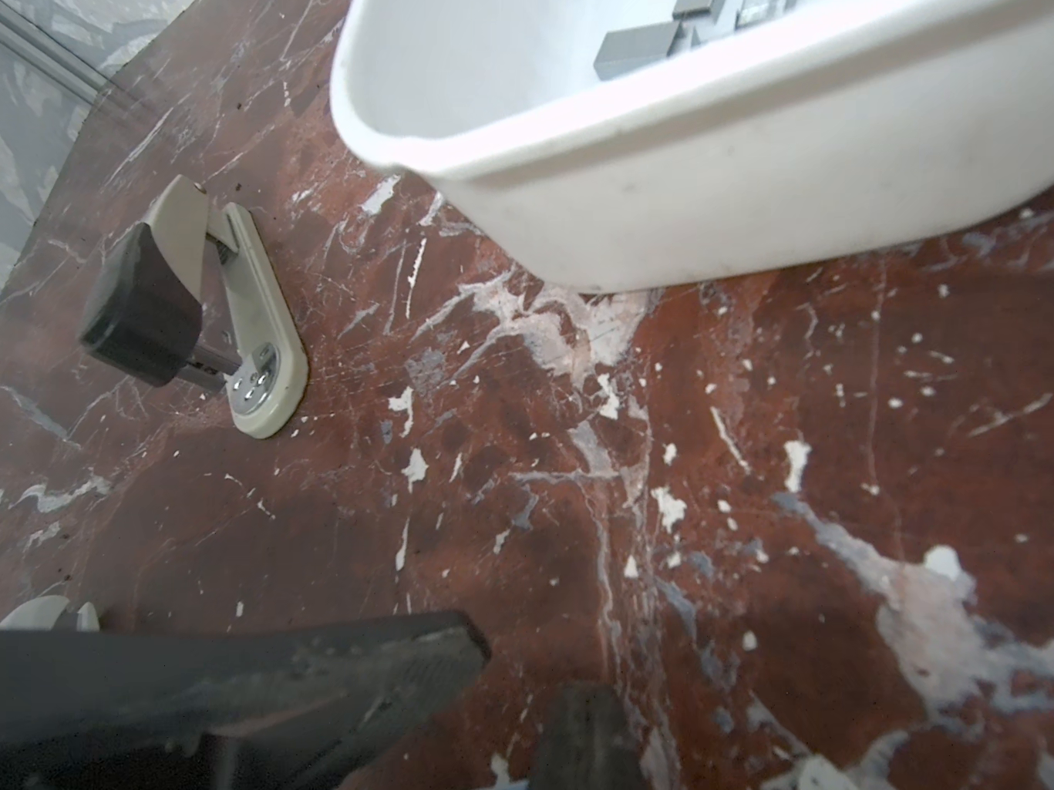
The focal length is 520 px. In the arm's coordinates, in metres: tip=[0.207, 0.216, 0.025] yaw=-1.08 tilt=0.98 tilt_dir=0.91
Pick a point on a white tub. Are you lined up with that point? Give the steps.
White tub: pixel (894, 112)
Spot straight below the gripper: (621, 701)
Offset right in the picture: about 0.067 m
Offset up in the picture: about 0.074 m
Picture right, in the arm's axes = (cos(yaw), sin(yaw)) = (cos(-1.08), sin(-1.08)) = (0.471, -0.882)
Picture up, in the arm's axes = (-sin(yaw), cos(yaw)) = (0.882, 0.471)
Move = offset right * picture right + offset up * picture up = 0.067 * (0.471, -0.882) + 0.074 * (0.882, 0.471) = (0.097, -0.024) m
Goal = tip + move = (0.207, 0.216) + (0.097, -0.024) = (0.304, 0.192) m
Distance to move = sqrt(0.097^2 + (-0.024)^2) = 0.100 m
Lined up (within 0.02 m)? 0.100 >= 0.02, so no
